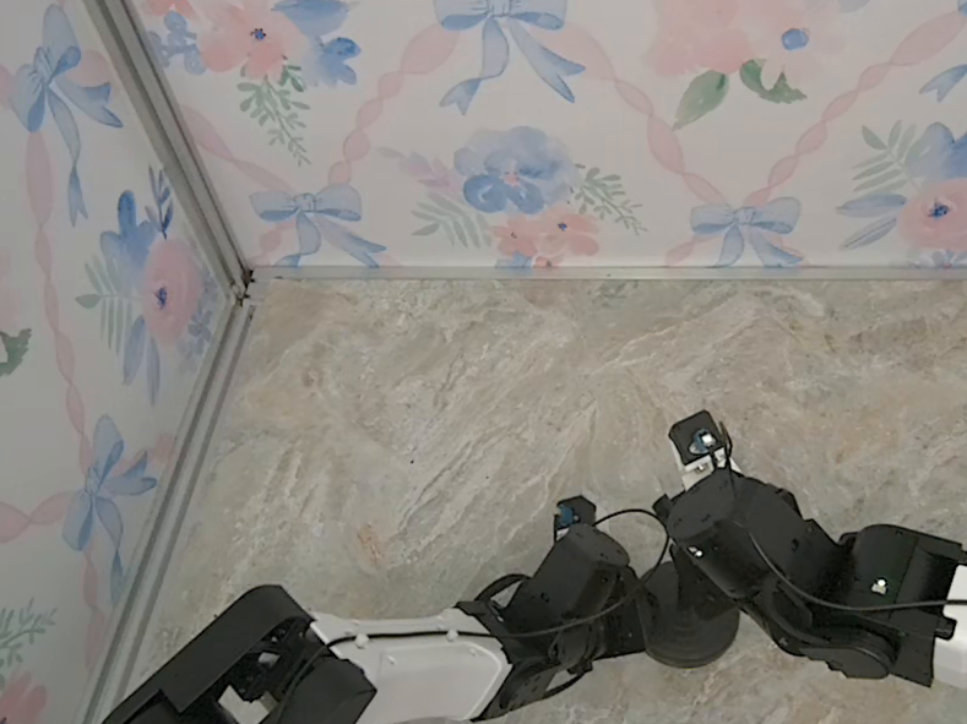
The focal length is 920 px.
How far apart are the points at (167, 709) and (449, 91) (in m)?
0.771
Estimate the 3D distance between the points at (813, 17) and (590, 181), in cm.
33.0
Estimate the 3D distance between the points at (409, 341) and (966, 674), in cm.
82.3
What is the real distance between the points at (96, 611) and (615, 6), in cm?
84.0
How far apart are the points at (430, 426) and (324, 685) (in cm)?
59.0
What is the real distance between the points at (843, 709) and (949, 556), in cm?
41.2
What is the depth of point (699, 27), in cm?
99.6
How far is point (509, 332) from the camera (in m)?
1.175
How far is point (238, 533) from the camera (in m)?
0.988
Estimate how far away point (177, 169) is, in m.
1.091
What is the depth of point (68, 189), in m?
0.905
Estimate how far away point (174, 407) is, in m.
1.146
